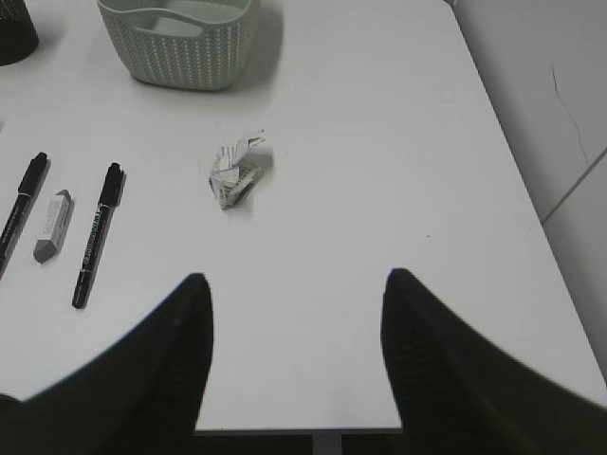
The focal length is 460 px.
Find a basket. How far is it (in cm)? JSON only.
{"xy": [191, 45], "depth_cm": 44.7}
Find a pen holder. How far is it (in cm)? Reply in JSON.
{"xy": [17, 32], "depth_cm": 49.5}
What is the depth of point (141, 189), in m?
0.419
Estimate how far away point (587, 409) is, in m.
0.065
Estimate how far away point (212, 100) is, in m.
0.498
